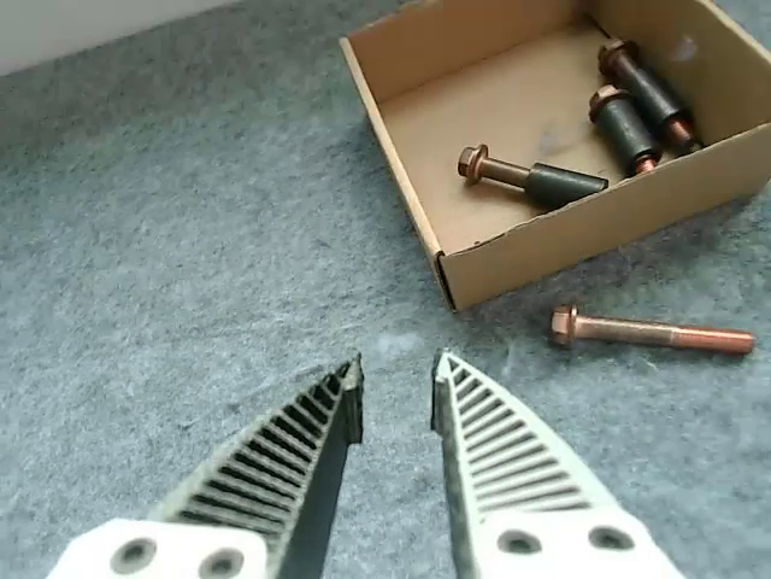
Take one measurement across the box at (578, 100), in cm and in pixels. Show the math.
Actual size ≈ 15.4 cm
Edge pixels: (393, 174), (748, 33)
Apparent size = √((748 − 393)² + (174 − 33)²) = 382 px
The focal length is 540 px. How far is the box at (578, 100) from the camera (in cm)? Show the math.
Distance = focal length × actual size / apparent size = 540 × 15.4 / 382 = 21.8 cm
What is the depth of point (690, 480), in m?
0.197
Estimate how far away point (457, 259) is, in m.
0.213
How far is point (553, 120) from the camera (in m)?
0.288
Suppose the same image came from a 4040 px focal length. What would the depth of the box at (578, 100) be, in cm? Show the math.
Distance = focal length × actual size / apparent size = 4040 × 15.4 / 382 = 162.9 cm
